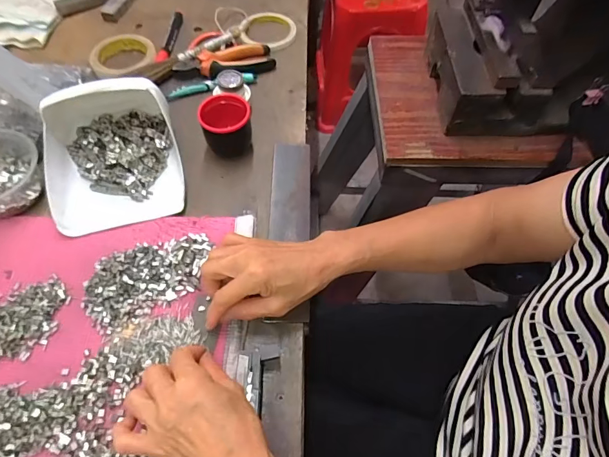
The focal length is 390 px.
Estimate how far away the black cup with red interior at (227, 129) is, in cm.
52.0
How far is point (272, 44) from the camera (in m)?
0.665
